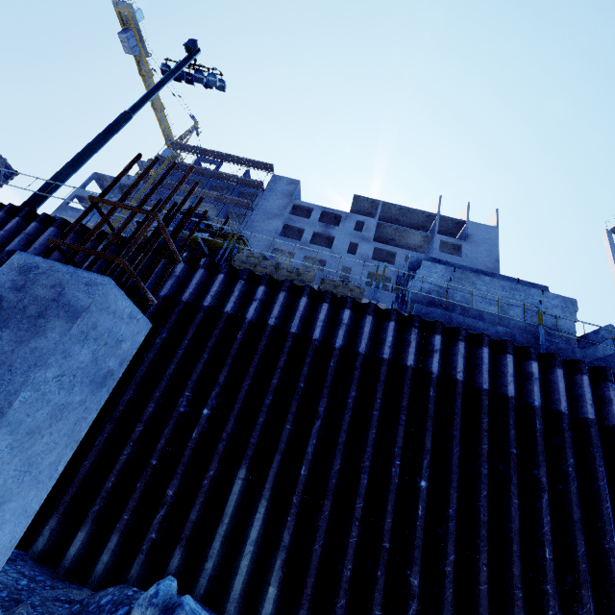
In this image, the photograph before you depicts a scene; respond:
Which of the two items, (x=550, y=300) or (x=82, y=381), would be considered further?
(x=550, y=300)

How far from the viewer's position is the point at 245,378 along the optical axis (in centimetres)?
596

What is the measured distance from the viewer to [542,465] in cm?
543

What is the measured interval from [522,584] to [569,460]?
7.24 ft

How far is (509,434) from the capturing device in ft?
18.6

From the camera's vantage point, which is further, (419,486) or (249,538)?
(419,486)

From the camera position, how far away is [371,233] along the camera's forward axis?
40031mm

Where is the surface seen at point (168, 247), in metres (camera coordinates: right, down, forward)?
(-1.05, -0.45, 2.32)

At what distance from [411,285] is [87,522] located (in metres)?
8.39

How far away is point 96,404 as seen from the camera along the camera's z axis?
6.28 ft

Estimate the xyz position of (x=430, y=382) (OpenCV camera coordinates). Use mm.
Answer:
(2426, 1494, 6090)

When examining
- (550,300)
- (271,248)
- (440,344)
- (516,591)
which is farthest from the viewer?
(271,248)

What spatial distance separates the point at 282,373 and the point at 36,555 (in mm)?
4492

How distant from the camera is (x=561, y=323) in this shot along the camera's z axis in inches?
303

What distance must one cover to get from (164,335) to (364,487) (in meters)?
4.73

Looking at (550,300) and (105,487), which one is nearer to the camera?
(105,487)

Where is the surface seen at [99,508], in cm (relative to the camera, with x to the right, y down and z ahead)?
(-328, 318, 485)

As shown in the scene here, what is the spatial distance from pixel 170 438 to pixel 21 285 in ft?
14.9

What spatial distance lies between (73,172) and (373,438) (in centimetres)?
1183

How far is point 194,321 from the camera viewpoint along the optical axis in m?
6.50

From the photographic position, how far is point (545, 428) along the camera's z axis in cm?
588

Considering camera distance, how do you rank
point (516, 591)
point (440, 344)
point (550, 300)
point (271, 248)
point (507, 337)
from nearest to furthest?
point (516, 591) < point (440, 344) < point (507, 337) < point (550, 300) < point (271, 248)

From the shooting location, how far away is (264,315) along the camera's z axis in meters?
6.81
